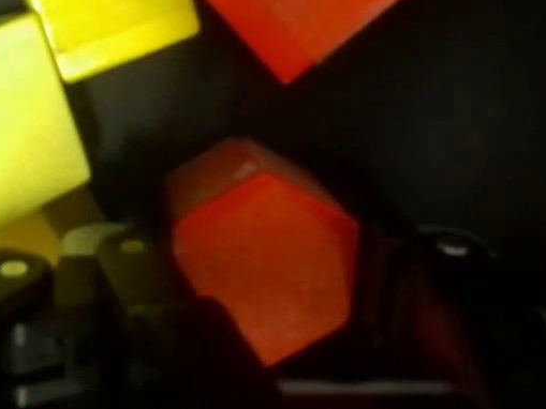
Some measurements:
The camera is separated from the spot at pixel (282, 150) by 18.3 cm.
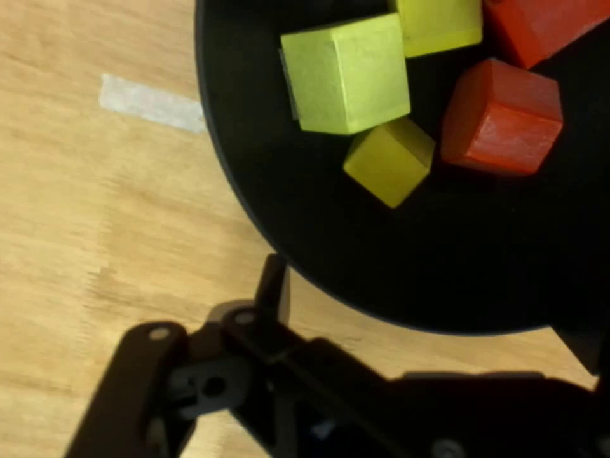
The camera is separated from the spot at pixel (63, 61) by 18.8 cm.
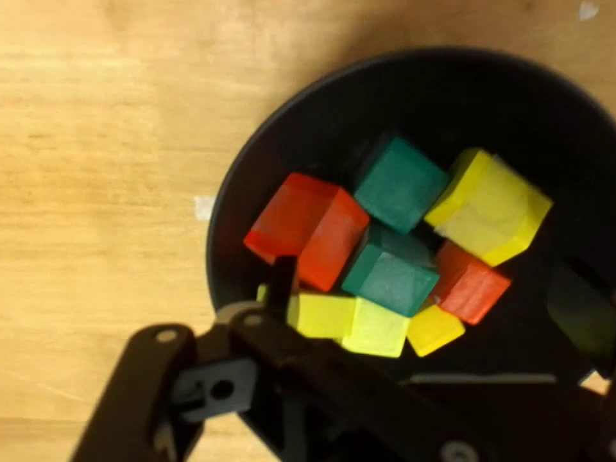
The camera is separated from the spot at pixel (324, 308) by 20.4 cm.
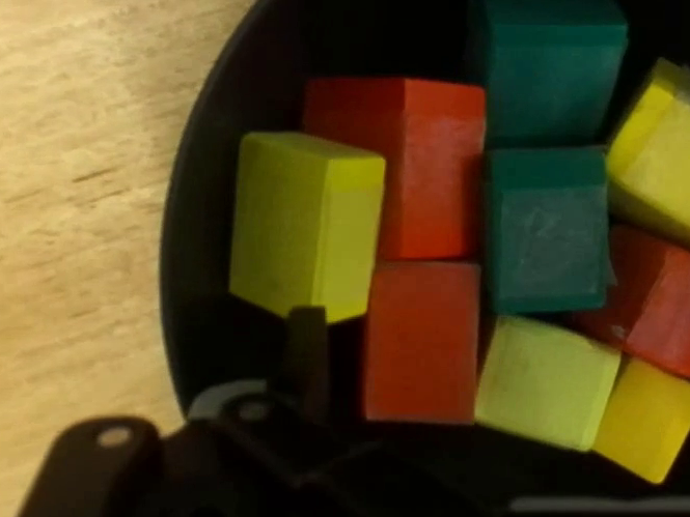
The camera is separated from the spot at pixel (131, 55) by 20.5 cm.
